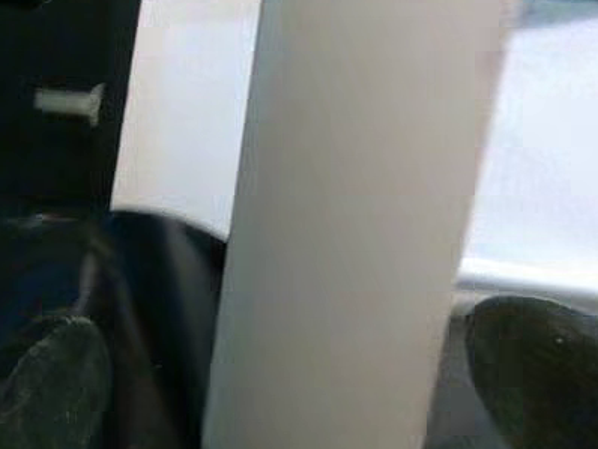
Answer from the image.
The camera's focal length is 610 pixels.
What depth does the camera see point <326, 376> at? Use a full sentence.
From the lens, point <326, 376> is about 9.8 centimetres away.
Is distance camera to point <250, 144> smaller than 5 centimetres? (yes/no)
No
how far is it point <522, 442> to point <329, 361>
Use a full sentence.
A string stretched from point <522, 442> to point <329, 361> would measure 3.0 centimetres.
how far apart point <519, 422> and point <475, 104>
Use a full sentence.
distance from point <519, 422> to point <475, 104> is roughly 4.8 centimetres
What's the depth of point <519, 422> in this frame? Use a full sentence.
Measured from the camera, point <519, 422> is 9.0 centimetres away.
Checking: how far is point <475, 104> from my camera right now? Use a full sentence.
Seen from the camera, point <475, 104> lies at a depth of 9.7 centimetres.
